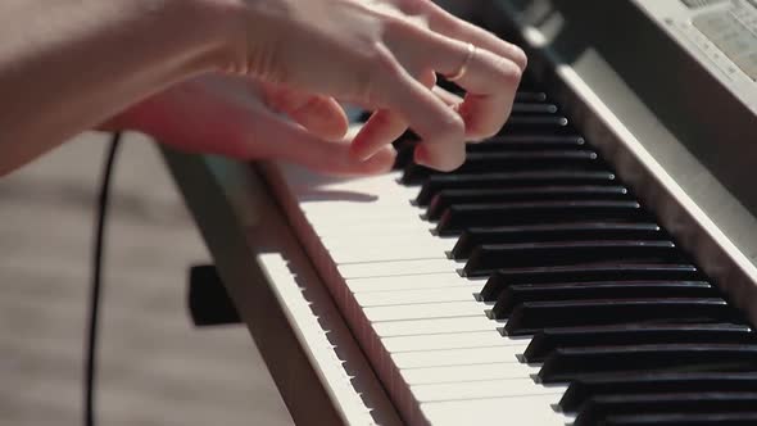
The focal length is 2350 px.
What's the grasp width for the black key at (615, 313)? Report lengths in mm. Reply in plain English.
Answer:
To grasp the black key at (615, 313), the gripper must open about 9 mm.
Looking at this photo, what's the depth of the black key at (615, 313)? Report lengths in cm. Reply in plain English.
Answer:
The z-distance from the camera to the black key at (615, 313) is 88.2 cm.
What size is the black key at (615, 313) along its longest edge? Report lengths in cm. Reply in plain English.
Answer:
The maximum extent of the black key at (615, 313) is roughly 8.5 cm.
